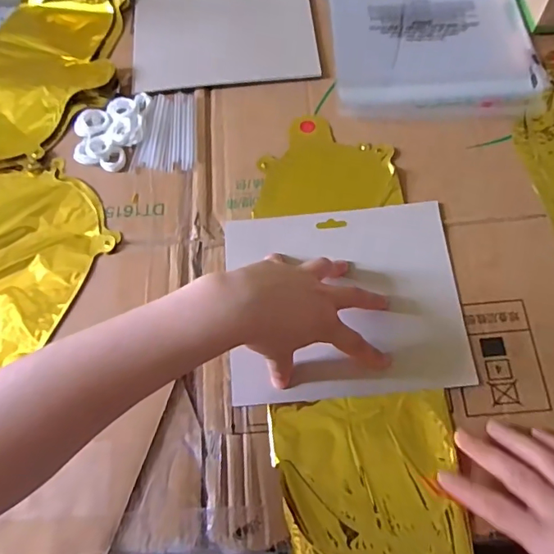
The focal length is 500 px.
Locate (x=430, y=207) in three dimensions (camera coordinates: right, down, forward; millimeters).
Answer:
(139, -62, 448)

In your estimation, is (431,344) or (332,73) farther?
(332,73)

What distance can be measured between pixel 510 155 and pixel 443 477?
0.998 feet

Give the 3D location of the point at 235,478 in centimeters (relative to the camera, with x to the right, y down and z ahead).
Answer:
(-3.1, 15.3, 37.7)

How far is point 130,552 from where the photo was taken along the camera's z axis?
36.2 cm

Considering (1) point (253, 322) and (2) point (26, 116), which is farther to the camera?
(2) point (26, 116)

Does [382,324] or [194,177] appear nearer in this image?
[382,324]

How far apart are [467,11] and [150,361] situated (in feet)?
1.694

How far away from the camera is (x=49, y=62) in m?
0.540

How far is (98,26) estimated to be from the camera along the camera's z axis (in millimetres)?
567

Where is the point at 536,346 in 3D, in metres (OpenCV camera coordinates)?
(0.209, 0.056, 0.401)

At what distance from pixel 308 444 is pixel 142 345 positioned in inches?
6.48

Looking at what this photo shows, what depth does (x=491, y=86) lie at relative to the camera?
1.637 feet

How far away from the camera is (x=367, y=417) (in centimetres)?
38.4

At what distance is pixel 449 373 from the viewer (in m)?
0.394

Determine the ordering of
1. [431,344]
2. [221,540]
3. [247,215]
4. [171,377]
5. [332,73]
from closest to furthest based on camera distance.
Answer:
1. [171,377]
2. [221,540]
3. [431,344]
4. [247,215]
5. [332,73]

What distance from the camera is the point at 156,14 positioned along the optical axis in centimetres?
57.1

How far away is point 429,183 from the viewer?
46.0 centimetres

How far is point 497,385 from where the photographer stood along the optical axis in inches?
15.36

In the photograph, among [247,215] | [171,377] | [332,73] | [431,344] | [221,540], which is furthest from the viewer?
[332,73]

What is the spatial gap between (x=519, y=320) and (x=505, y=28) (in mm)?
332

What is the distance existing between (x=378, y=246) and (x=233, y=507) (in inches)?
9.55

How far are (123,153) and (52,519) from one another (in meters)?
0.323
